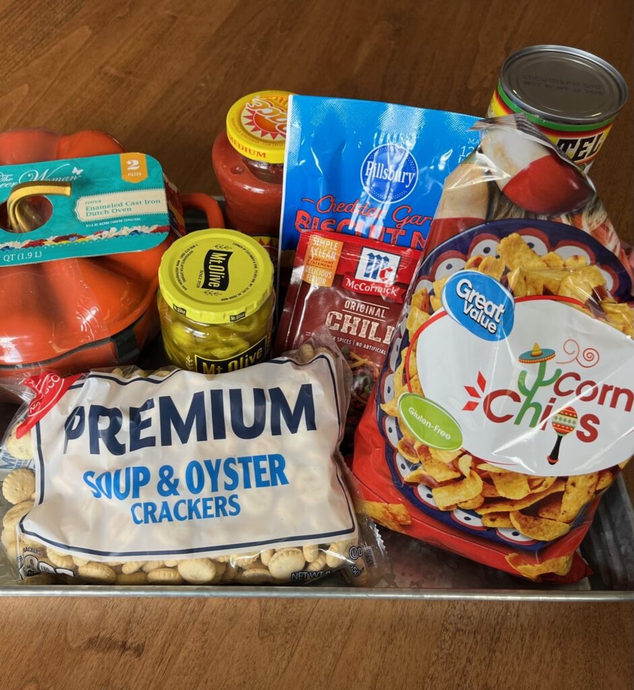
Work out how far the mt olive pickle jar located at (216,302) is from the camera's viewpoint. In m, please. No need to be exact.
about 0.53 meters
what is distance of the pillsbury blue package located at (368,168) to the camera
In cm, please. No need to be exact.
about 57 centimeters
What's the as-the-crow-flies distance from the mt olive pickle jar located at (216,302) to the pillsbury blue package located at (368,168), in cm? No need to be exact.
about 12 centimeters
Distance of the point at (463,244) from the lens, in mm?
about 512 millimeters
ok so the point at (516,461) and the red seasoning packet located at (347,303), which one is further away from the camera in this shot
the red seasoning packet located at (347,303)
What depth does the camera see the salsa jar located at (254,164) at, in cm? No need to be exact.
about 61 centimeters
